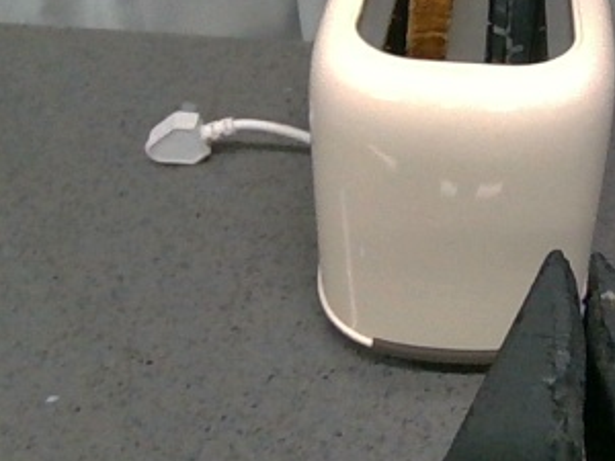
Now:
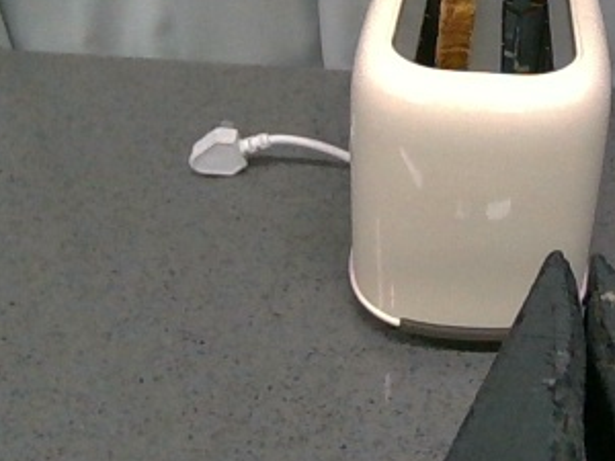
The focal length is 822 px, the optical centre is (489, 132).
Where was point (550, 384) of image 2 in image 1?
on the gripper
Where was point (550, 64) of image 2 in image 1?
[544, 49]
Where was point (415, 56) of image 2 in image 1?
[384, 42]
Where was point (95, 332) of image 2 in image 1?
[29, 350]
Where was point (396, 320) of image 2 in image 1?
[368, 340]
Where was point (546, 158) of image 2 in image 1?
[538, 163]
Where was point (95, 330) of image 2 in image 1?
[29, 348]
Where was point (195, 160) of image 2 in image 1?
[152, 148]
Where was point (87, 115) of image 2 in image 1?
[38, 94]
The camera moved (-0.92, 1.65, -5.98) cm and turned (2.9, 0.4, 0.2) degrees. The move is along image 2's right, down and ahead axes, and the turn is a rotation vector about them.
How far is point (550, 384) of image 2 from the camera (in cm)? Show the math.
Same point in image 1: it moves with the camera, so can't triangulate
Depth ≈ 7.5 cm
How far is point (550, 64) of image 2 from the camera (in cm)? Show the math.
Same point in image 1: (544, 49)
Lens distortion: small
Without the rotation = (544, 49) rotated by (-2.9, -0.4, -0.2) degrees = (538, 91)
Parallax in y = 91 - 64 = 27 px
Pixels from centre = 91 - 132 = -41 px
Depth = (focal length × move down - pixels from centre × move ahead) / parallax = (822 × 1.65 - (-41) × (-5.98)) / 27 = (1356.3 - 245.18) / 27 = 1111.12 / 27 = 41.2 cm
